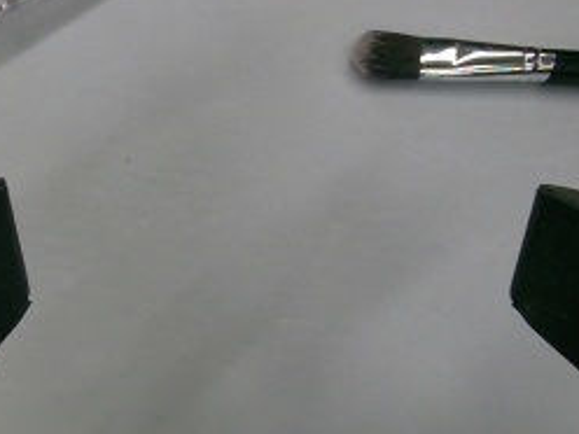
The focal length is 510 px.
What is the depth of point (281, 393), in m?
0.158
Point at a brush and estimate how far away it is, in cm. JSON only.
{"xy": [393, 54], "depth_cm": 19.1}
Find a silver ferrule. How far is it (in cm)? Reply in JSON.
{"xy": [456, 59], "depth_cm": 19.1}
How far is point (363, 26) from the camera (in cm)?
20.1
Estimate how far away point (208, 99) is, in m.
0.194
